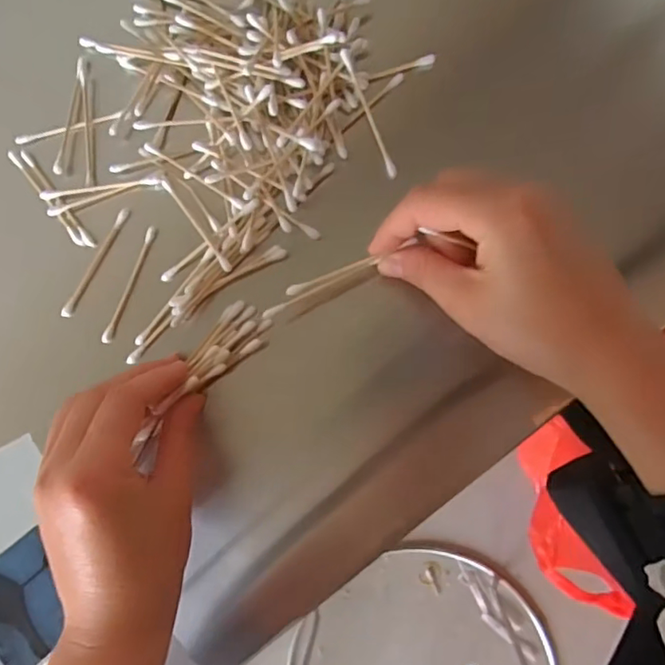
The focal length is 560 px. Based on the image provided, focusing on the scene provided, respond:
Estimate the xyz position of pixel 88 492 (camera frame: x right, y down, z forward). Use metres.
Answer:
(-0.104, 0.068, 0.240)

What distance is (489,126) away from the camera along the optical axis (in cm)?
47.2

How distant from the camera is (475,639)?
73.5 centimetres

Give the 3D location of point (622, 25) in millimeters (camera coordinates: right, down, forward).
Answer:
(204, -216, 396)

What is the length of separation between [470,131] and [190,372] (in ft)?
1.068

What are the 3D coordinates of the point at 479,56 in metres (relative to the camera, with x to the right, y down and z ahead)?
(0.119, -0.223, 0.454)

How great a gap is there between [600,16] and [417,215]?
10.82 inches

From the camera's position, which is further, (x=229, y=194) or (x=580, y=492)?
(x=229, y=194)

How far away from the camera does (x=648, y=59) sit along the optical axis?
0.392 metres

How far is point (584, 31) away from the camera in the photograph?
16.25 inches

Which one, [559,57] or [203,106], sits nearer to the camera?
[203,106]

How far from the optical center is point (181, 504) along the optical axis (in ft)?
0.911

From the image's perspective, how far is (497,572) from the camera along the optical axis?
742mm

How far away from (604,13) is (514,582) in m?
0.652

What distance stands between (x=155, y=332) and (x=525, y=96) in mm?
343

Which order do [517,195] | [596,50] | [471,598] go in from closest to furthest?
[517,195], [596,50], [471,598]

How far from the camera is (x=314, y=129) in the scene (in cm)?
31.1

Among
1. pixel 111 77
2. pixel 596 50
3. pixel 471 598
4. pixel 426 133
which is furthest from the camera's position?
pixel 471 598

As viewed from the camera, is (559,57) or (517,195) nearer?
(517,195)

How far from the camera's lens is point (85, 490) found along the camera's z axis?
0.240 metres

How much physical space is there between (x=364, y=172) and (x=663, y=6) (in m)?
0.248

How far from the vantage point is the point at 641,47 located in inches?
15.44

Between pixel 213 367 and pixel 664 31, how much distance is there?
14.57 inches
